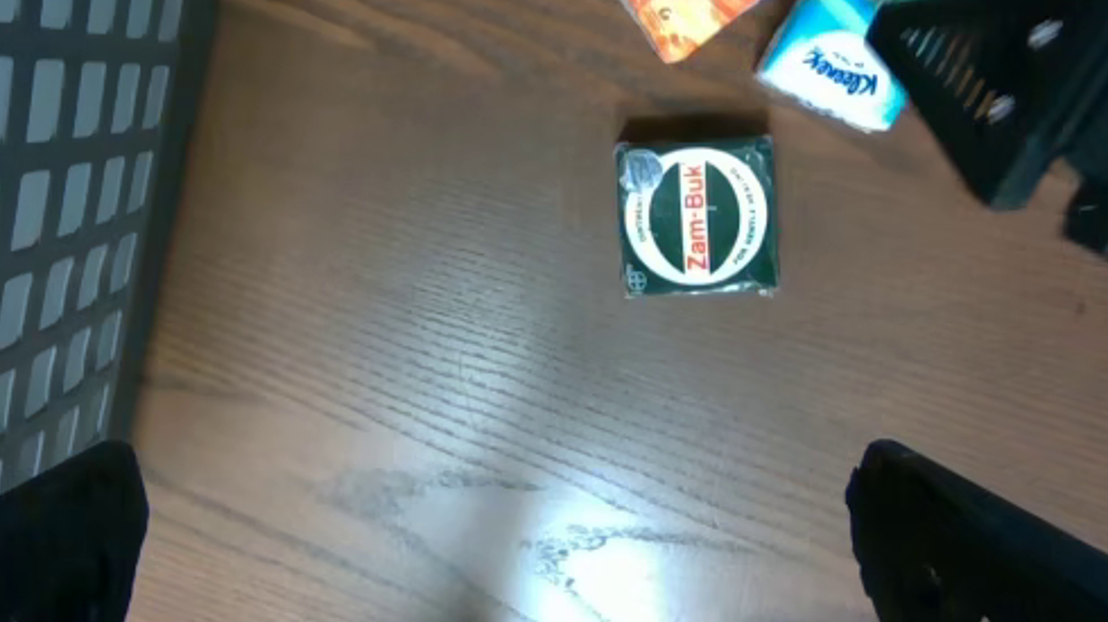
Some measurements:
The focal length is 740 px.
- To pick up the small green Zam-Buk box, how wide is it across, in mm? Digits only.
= 60
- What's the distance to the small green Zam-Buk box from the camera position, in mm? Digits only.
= 292
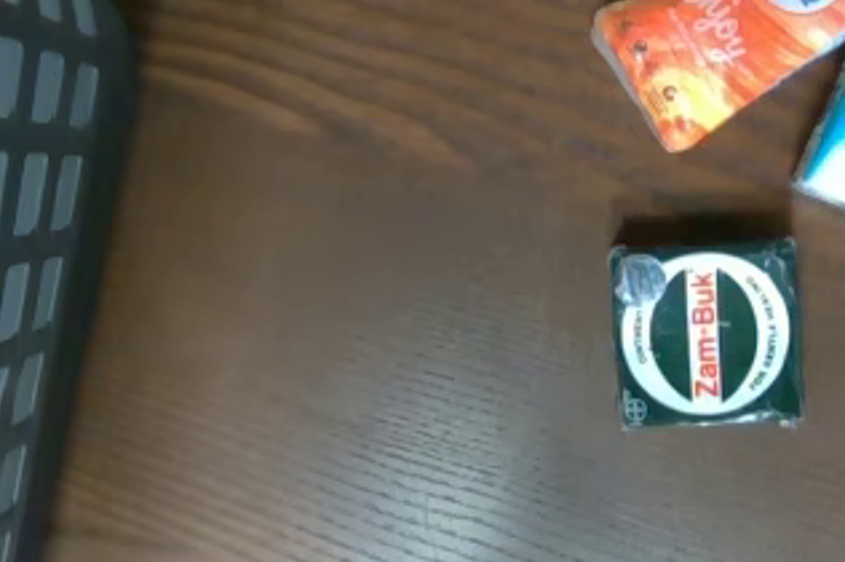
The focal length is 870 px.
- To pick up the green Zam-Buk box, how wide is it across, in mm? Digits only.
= 60
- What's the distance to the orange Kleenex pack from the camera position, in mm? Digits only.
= 268
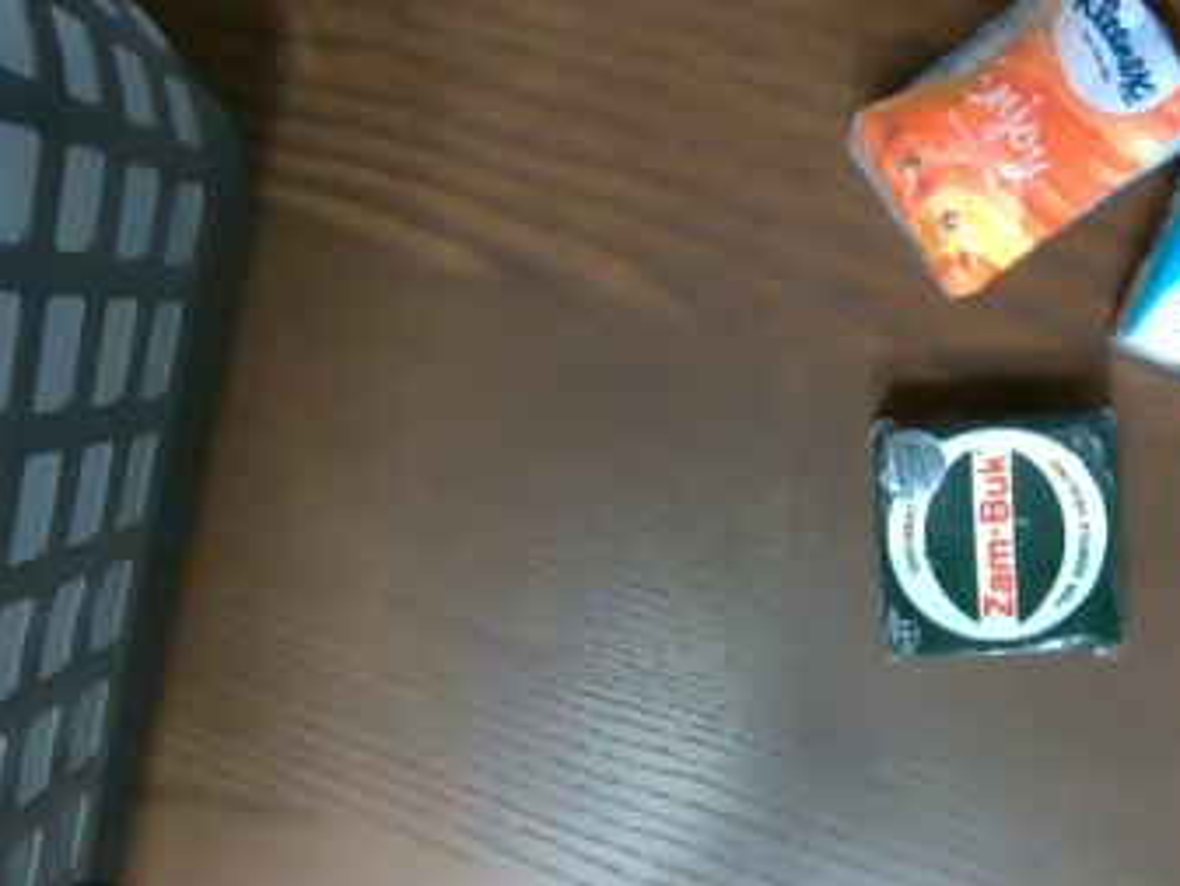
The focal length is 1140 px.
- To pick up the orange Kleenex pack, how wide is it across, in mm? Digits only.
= 49
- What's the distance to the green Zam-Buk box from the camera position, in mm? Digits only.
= 293
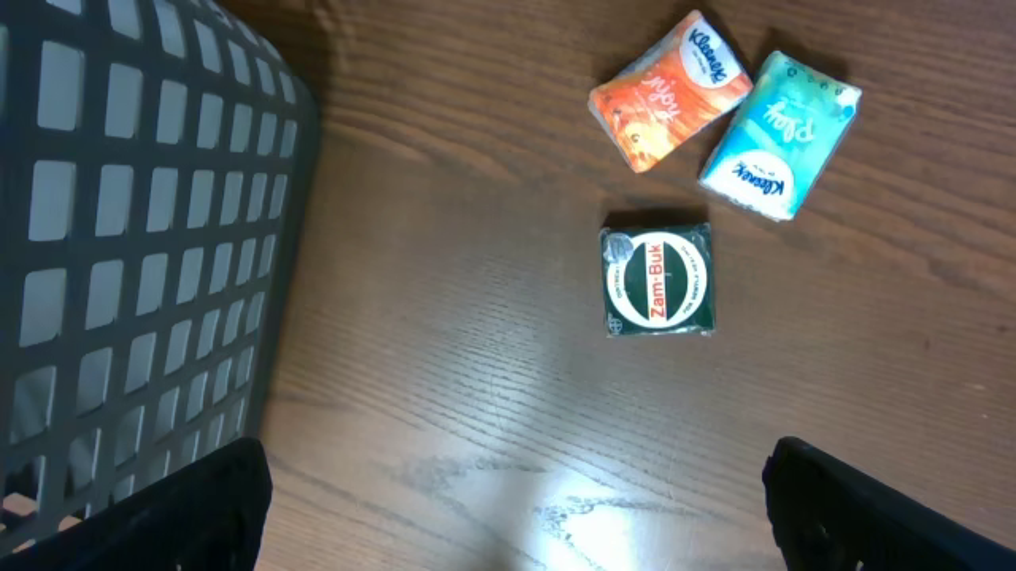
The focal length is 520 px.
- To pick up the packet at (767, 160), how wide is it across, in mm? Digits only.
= 51
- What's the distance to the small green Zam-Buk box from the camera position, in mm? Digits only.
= 292
